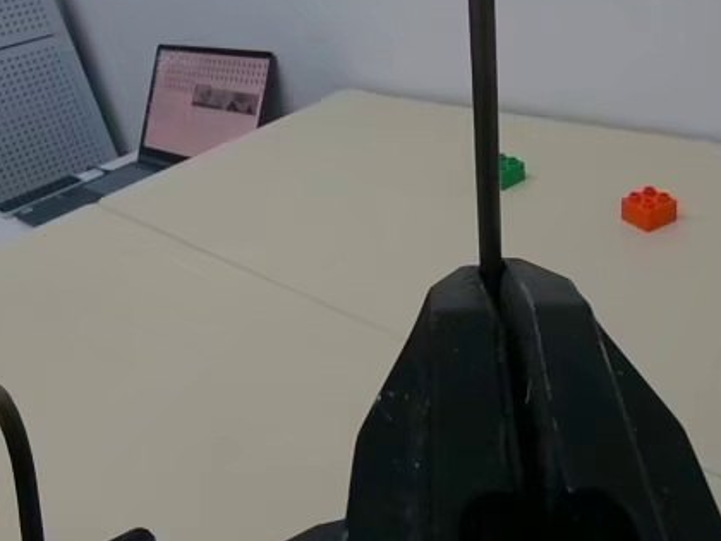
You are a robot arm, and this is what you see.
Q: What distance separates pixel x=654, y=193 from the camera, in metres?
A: 0.527 metres or so.
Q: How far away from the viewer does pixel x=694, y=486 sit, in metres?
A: Roughly 0.060 metres from the viewpoint.
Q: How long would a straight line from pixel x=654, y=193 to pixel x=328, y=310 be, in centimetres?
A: ~27.7 centimetres
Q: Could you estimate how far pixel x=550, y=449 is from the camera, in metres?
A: The depth is 0.062 metres.
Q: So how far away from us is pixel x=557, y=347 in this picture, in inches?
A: Estimated at 2.8 inches.
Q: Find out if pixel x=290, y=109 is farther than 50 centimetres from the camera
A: Yes
